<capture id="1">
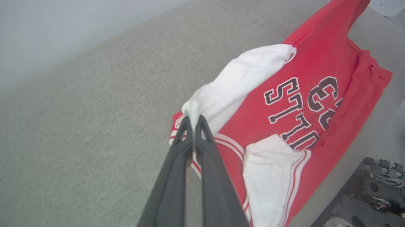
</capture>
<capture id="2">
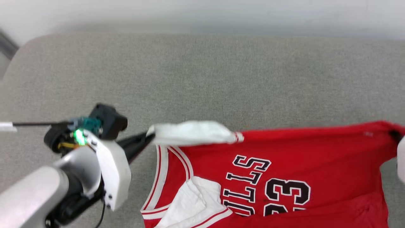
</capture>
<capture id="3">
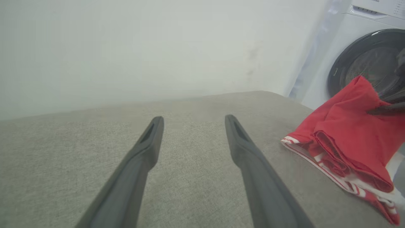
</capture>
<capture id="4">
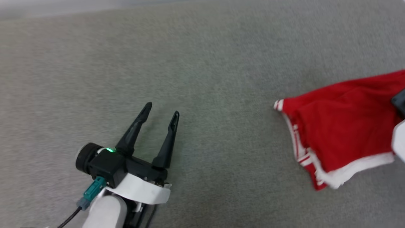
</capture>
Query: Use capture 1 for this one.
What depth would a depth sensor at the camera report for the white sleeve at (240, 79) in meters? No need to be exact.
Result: 0.15 m
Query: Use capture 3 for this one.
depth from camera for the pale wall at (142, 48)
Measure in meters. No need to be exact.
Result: 0.45 m
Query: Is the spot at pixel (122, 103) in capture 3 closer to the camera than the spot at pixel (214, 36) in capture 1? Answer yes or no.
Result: No
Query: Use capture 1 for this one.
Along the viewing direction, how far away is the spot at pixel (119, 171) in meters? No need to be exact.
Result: 0.22 m
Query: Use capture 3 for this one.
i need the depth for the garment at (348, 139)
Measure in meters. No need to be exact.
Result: 0.24 m
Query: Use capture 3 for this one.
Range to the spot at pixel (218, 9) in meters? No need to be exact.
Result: 0.52 m
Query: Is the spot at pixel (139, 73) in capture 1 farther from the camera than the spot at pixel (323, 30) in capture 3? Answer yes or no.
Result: No
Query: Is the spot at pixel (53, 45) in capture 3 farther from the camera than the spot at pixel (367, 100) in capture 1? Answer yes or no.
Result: Yes
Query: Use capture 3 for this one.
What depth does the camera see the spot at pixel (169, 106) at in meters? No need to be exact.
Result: 0.36 m
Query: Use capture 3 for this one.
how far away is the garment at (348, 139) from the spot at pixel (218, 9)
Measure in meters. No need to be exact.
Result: 0.51 m
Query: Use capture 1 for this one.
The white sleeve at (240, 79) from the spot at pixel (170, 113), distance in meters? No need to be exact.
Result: 0.14 m
